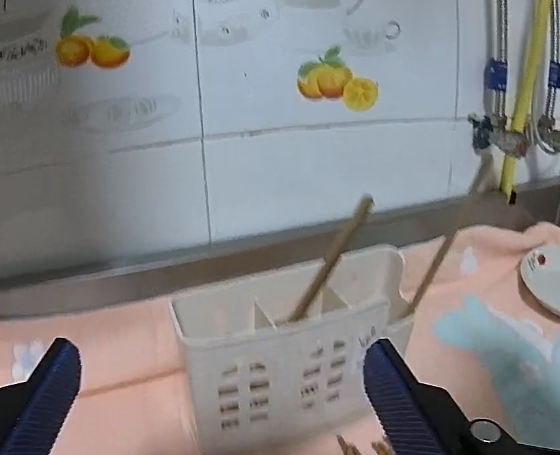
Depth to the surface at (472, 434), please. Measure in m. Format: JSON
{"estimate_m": 0.075}

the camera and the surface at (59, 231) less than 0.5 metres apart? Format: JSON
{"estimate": true}

